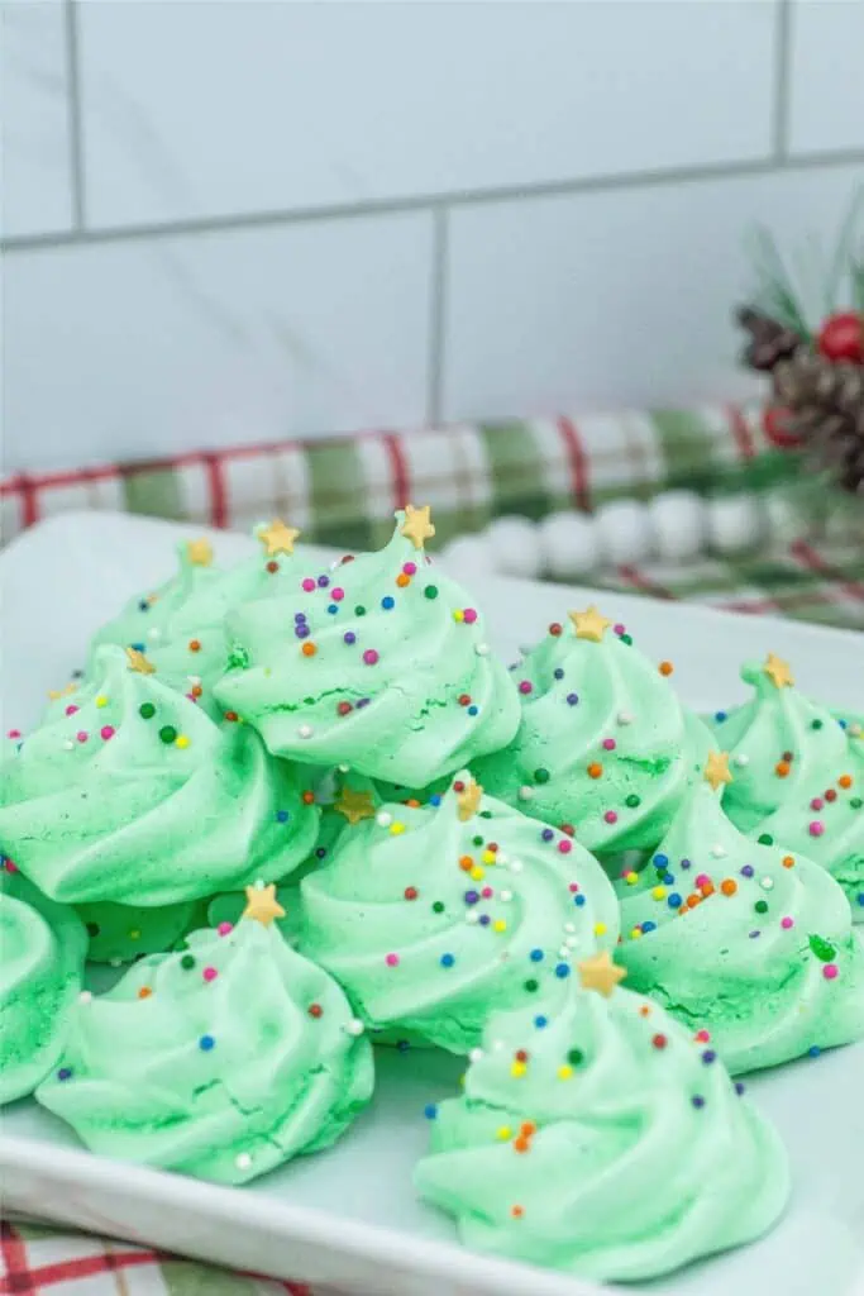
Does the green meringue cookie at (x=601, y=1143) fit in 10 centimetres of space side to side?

Yes.

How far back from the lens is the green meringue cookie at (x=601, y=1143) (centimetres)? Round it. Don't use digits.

Forty-two centimetres.

